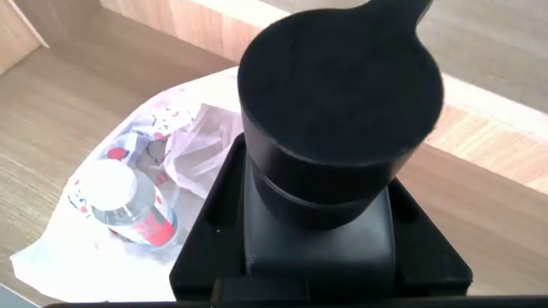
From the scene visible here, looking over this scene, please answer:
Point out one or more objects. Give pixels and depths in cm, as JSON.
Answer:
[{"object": "black tub", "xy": [335, 128], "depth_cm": 4.7}]

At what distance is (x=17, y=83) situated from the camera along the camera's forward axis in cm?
40.4

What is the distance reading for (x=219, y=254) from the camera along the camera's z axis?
7.5 centimetres

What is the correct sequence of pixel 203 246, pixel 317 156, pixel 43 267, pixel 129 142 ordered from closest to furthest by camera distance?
pixel 317 156
pixel 203 246
pixel 43 267
pixel 129 142

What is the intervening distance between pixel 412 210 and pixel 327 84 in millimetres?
59

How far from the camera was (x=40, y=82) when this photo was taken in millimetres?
409

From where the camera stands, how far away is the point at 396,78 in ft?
0.167

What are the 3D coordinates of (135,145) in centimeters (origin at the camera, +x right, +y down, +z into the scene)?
(-19.9, -1.3, 40.1)

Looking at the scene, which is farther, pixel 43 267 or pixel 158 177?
pixel 158 177

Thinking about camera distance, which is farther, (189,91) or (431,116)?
(189,91)

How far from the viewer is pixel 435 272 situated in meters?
0.071

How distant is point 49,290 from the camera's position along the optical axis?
0.273 meters

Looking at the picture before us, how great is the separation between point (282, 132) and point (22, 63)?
0.550 m

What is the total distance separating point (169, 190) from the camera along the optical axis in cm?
42.3

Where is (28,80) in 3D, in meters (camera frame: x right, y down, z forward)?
(-0.360, -0.108, 0.407)

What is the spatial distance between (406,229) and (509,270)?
402mm

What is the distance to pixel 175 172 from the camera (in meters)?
0.417

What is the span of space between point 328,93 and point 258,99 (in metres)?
0.012
